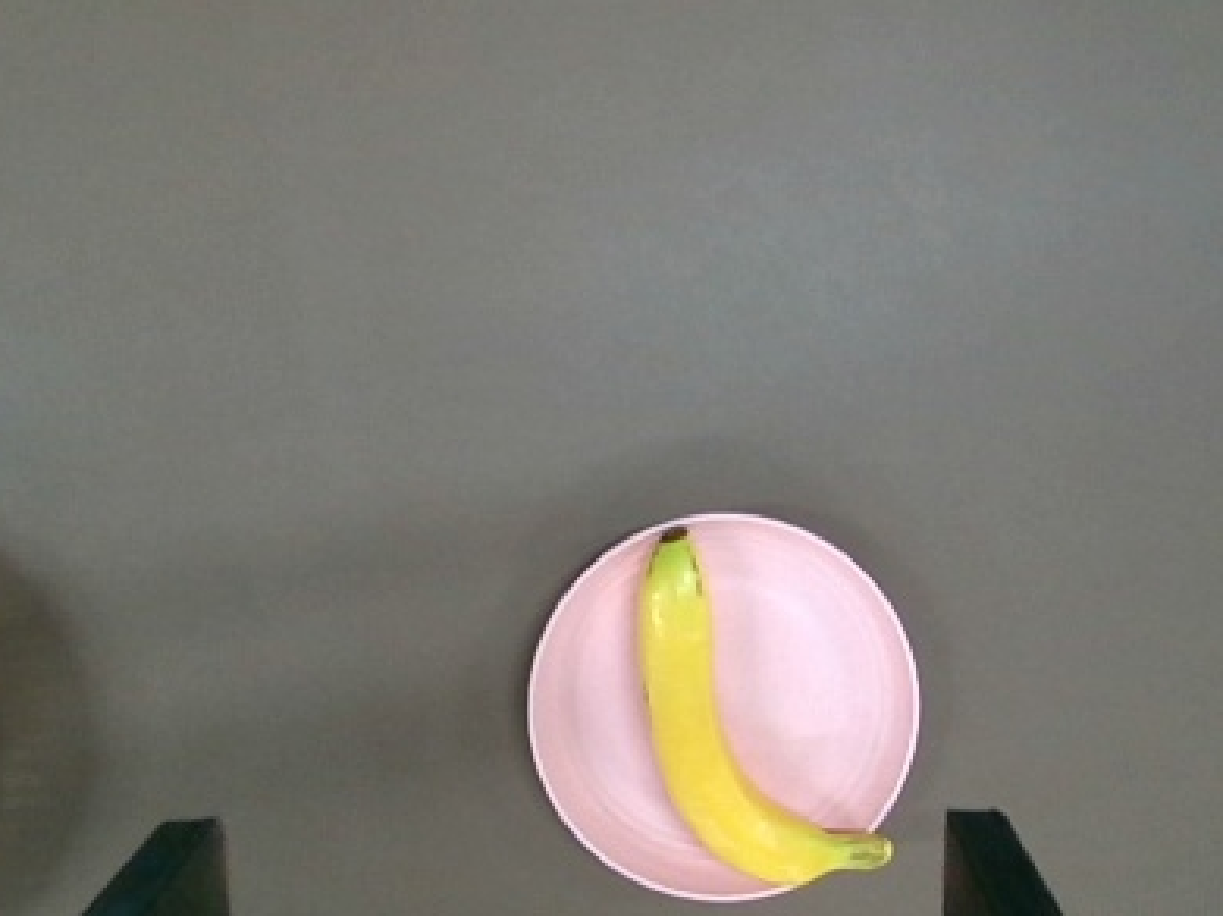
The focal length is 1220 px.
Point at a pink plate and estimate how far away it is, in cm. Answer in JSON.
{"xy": [816, 669], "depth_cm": 62.4}
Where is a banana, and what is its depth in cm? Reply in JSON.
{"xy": [744, 829], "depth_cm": 59.5}
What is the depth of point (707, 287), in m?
0.625
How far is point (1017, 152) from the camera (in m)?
0.625
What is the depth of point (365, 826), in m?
0.630
